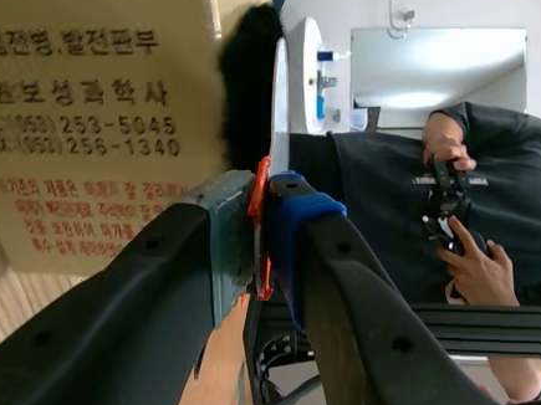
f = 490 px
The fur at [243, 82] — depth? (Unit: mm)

162 millimetres

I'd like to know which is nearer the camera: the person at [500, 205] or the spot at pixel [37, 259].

the spot at pixel [37, 259]

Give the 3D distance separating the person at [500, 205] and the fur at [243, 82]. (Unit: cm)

89 centimetres

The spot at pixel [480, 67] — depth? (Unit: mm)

2704 millimetres

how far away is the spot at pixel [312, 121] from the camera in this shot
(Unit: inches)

101 inches

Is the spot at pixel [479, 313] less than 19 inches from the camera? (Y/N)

N

